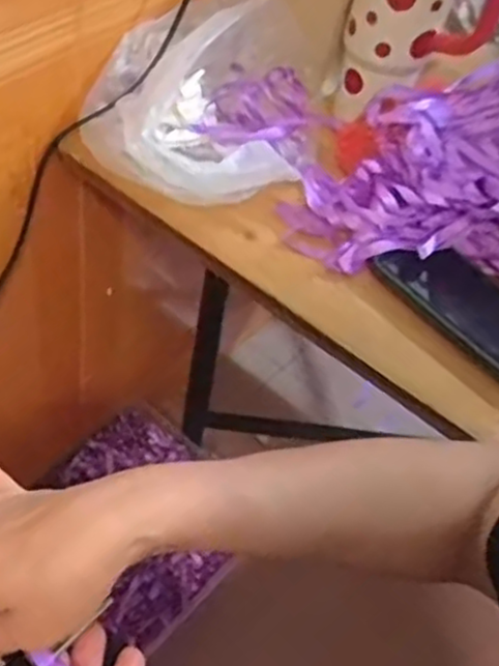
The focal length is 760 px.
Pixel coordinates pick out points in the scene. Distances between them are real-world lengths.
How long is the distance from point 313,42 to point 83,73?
24.1cm

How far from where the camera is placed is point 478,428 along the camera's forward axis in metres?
0.579

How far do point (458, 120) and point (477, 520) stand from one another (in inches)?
17.99

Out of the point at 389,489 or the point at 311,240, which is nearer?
the point at 389,489

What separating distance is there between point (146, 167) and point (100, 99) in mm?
108

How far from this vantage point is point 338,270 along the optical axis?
647 millimetres

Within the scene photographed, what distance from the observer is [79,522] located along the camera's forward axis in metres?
0.349

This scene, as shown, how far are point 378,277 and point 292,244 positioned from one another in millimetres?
78

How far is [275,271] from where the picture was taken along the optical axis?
641 millimetres

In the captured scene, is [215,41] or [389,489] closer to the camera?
[389,489]

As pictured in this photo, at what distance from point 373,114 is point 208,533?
50.6 cm

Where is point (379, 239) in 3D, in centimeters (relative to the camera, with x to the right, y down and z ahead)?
(10.7, -7.9, 65.6)

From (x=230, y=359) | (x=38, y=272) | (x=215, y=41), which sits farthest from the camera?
(x=230, y=359)

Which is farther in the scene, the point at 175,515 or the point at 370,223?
the point at 370,223

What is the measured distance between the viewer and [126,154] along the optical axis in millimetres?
666

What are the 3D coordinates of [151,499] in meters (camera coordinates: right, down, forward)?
(-0.047, 0.079, 0.362)

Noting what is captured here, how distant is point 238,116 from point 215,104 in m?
0.036

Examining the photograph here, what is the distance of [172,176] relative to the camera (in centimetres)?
64.9

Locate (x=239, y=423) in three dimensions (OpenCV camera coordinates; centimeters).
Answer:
(-1.9, 14.5, 125.2)

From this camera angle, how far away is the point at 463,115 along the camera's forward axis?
747 millimetres

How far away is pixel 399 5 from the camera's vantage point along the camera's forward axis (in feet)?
2.231

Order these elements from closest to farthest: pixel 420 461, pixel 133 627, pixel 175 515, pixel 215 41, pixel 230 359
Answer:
1. pixel 175 515
2. pixel 420 461
3. pixel 215 41
4. pixel 133 627
5. pixel 230 359

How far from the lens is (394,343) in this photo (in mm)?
614
